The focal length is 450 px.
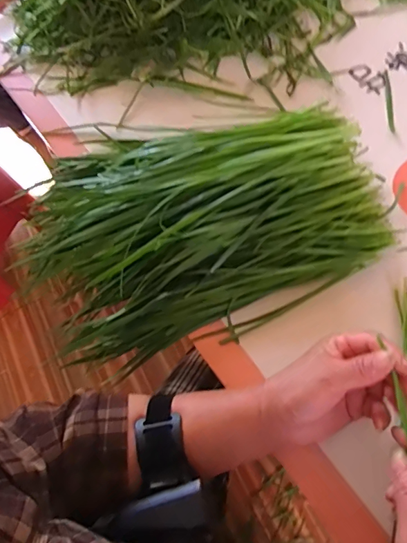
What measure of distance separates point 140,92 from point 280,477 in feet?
2.765

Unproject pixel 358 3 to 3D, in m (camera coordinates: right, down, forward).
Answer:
(0.210, -0.364, 0.587)

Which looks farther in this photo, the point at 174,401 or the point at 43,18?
the point at 43,18

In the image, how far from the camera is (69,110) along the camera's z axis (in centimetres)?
56.9

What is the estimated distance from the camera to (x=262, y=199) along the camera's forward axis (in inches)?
16.41

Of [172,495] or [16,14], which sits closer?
[172,495]

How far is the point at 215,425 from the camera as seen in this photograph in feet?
1.138

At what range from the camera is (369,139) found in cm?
48.9

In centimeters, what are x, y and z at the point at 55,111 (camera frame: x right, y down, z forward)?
(-18.7, -20.3, 57.6)

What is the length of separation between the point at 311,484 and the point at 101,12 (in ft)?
1.875

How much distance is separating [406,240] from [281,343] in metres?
0.166

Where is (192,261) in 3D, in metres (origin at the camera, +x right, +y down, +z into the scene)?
(-0.010, -0.009, 0.420)

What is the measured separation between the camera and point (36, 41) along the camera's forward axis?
1.974ft

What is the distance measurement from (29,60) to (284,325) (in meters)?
0.486

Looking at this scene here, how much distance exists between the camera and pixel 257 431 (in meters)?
0.345

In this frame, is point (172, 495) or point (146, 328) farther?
point (146, 328)

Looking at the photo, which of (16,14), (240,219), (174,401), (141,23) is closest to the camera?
(174,401)

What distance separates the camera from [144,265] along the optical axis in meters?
0.430

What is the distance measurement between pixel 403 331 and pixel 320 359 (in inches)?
4.18

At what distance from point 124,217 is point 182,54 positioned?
0.259m

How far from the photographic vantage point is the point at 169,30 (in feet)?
1.832

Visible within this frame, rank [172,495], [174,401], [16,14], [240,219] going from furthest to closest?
[16,14], [240,219], [174,401], [172,495]

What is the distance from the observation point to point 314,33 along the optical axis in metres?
0.569
